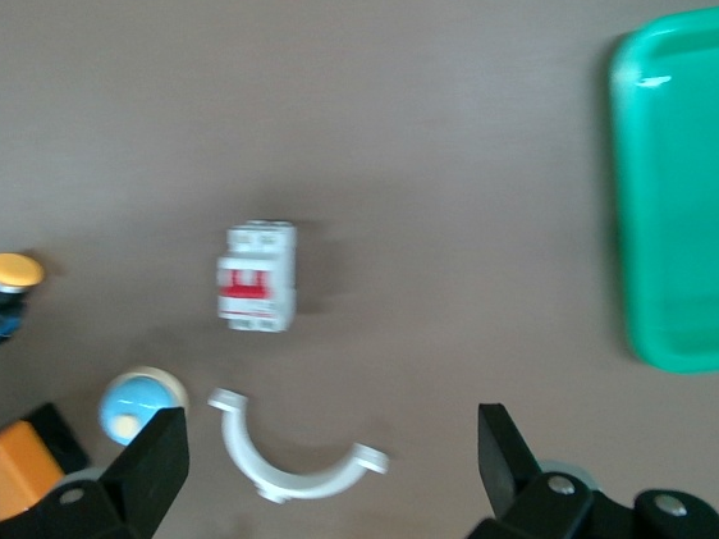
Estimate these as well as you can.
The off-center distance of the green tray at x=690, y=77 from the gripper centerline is 255 mm right.
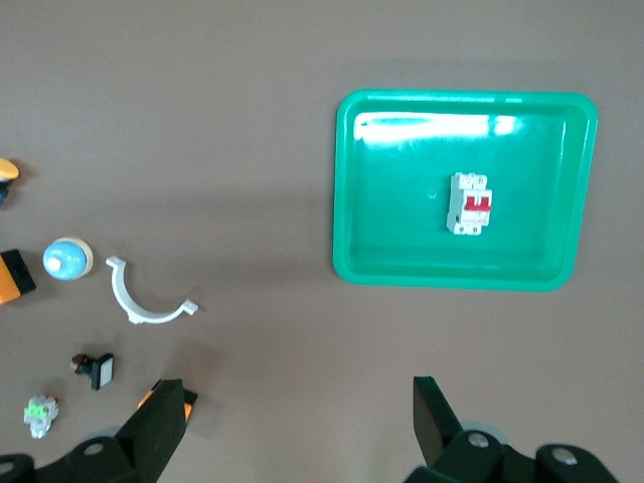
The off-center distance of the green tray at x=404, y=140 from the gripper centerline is 124 mm right.
